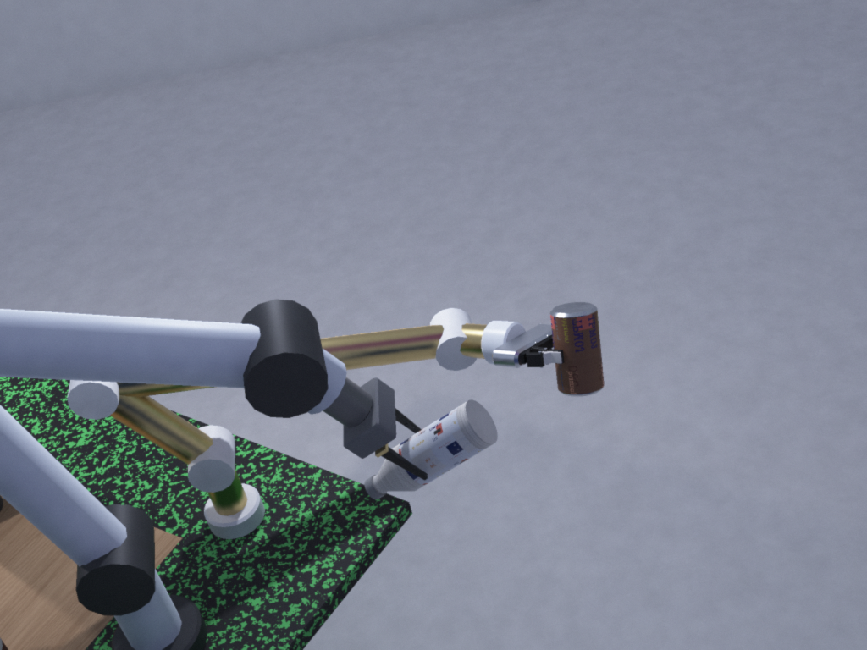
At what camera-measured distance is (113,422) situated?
6.654 ft

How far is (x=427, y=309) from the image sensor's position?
3.278m

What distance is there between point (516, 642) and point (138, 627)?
102.5cm

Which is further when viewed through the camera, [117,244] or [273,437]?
[117,244]

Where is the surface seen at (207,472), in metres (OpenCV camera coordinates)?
(-0.322, 0.210, 1.681)

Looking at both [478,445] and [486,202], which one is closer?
[478,445]

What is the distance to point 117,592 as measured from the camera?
148.1 cm

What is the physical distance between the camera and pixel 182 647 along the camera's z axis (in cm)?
157.9

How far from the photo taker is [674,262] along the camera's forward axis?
127.21 inches

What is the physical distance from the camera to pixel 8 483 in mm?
1364

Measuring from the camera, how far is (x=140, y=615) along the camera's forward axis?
1.536m

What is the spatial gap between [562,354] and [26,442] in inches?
28.14

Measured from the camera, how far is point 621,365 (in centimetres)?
295.3

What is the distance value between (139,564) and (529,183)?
242.1cm

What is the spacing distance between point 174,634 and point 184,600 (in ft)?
0.201

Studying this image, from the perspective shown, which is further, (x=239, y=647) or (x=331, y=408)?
(x=239, y=647)

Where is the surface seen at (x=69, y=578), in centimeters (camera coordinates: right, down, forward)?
(-54.3, 37.9, 176.4)
